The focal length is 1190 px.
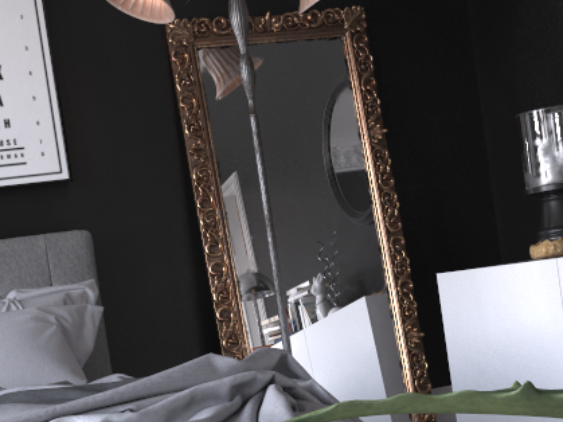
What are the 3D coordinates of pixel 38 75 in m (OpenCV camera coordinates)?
(-1.06, -0.58, 5.25)

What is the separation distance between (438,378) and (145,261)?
1573 millimetres

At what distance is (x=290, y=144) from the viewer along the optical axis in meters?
5.60

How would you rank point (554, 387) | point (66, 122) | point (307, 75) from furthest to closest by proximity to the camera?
point (307, 75), point (66, 122), point (554, 387)

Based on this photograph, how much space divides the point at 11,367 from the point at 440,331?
7.68ft

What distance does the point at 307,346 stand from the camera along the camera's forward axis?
543cm

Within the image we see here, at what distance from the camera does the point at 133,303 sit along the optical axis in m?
5.33

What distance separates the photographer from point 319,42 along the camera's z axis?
5.75 metres

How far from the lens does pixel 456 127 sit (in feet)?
19.7

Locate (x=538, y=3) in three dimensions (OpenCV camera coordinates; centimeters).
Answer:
(114, -92, 553)

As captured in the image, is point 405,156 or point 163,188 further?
point 405,156

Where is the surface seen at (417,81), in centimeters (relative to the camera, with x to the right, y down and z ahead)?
(66, -62, 595)

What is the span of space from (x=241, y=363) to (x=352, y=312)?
252cm

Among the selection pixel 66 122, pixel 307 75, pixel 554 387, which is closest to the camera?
pixel 554 387

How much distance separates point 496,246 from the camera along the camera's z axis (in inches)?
237

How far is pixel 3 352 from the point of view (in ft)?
14.3

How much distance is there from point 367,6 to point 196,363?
3.25 meters

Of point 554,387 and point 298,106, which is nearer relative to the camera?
point 554,387

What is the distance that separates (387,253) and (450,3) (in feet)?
4.35

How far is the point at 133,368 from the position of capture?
5295 millimetres

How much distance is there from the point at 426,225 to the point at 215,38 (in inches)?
53.8

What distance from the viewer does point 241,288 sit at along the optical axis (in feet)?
17.6
